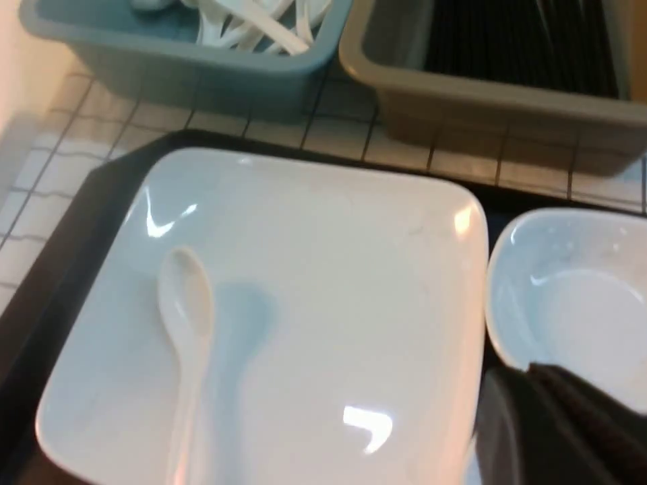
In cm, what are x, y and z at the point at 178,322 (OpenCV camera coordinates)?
(-9.2, 5.1, 38.2)

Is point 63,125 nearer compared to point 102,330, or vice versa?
point 102,330

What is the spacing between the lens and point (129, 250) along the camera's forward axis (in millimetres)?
406

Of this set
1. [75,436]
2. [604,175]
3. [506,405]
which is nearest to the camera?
[506,405]

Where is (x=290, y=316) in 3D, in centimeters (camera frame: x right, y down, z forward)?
(-2.0, 4.6, 38.1)

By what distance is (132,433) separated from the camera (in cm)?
34.6

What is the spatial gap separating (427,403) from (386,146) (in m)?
0.196

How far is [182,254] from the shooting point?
40.5 centimetres

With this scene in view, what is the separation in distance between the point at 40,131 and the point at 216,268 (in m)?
0.204

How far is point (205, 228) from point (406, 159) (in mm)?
153

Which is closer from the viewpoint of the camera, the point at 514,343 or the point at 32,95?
the point at 514,343

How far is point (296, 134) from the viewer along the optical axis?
1.537 ft

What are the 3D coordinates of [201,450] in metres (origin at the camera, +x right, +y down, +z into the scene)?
(-0.069, 0.117, 0.340)

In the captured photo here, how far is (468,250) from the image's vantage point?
391mm

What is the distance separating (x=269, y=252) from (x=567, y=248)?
0.190m

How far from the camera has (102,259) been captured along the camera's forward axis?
402 mm

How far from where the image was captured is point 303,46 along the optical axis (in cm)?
43.2

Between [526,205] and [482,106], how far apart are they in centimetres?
7.3

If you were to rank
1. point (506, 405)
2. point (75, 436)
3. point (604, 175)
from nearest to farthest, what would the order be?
point (506, 405) < point (75, 436) < point (604, 175)

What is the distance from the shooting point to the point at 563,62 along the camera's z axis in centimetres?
48.4

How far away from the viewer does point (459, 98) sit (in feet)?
1.217

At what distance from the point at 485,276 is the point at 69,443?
259mm

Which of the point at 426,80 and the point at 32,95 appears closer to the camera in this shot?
the point at 426,80
